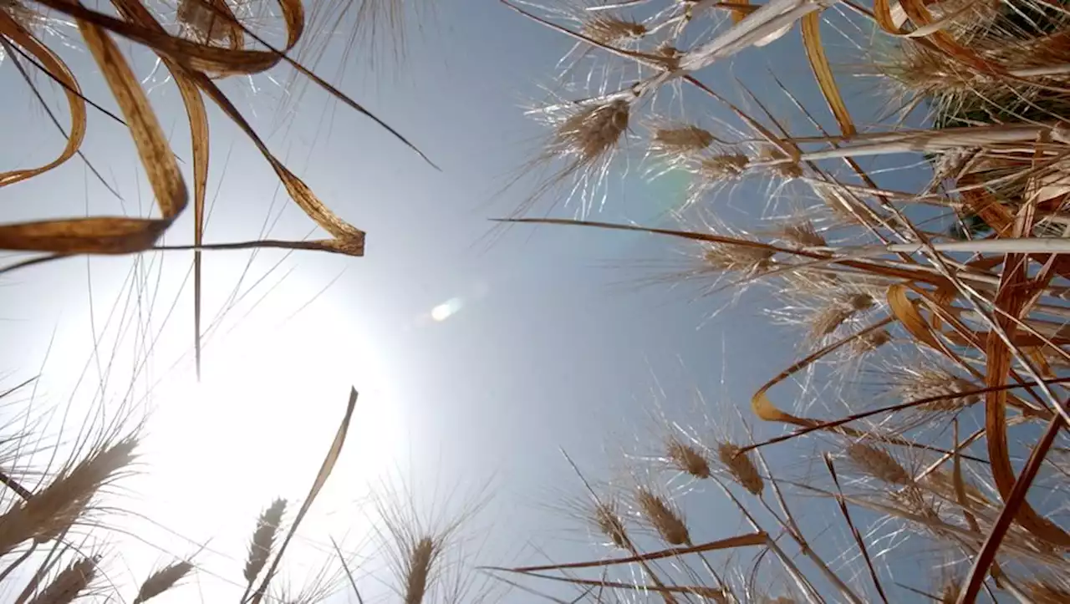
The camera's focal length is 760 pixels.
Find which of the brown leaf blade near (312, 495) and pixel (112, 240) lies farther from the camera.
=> The brown leaf blade near (312, 495)
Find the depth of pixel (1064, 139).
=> 42.9 centimeters
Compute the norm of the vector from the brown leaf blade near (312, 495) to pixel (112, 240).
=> 26.5 centimeters
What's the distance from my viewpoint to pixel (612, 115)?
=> 62.8 centimeters
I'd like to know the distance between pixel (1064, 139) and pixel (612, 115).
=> 31.4 centimeters
